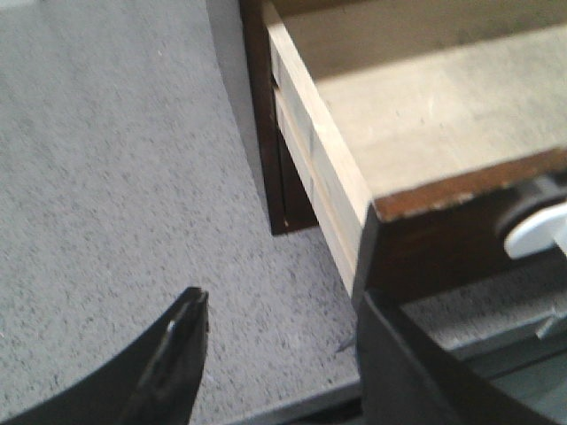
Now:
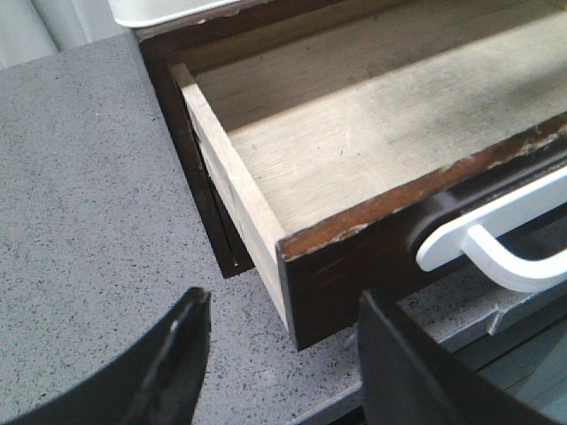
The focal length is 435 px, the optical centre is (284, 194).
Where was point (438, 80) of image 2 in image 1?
[535, 57]
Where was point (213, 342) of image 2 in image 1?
[255, 294]
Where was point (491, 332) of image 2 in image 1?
[540, 335]
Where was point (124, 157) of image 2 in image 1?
[183, 100]
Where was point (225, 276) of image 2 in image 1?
[274, 234]
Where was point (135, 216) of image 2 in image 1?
[190, 160]
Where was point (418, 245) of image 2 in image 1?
[513, 228]
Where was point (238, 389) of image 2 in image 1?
[277, 345]
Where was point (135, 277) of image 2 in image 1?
[186, 221]
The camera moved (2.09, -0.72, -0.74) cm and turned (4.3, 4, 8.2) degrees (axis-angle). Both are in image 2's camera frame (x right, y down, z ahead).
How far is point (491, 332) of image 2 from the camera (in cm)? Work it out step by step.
Same point in image 1: (540, 335)
Lens distortion: small
Corrected for the turn = (540, 335) rotated by (-4.3, -4, -8.2) degrees = (525, 330)
Parallax in x = 525 - 491 = 34 px
Pixels from centre = 525 - 284 = 241 px
Depth = (focal length * move right - pixels from centre * move ahead) / parallax = (435 * 2.09 - 241 * (-0.74)) / 34 = (909.15 - (-178.34)) / 34 = 1087.49 / 34 = 32.0 cm
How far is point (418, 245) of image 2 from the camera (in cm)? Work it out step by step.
Same point in image 1: (513, 228)
Lens distortion: small
Corrected for the turn = (513, 228) rotated by (-4.3, -4, -8.2) degrees = (481, 229)
Parallax in x = 481 - 418 = 63 px
Pixels from centre = 481 - 284 = 197 px
Depth = (focal length * move right - pixels from centre * move ahead) / parallax = (435 * 2.09 - 197 * (-0.74)) / 63 = (909.15 - (-145.78)) / 63 = 1054.93 / 63 = 16.7 cm
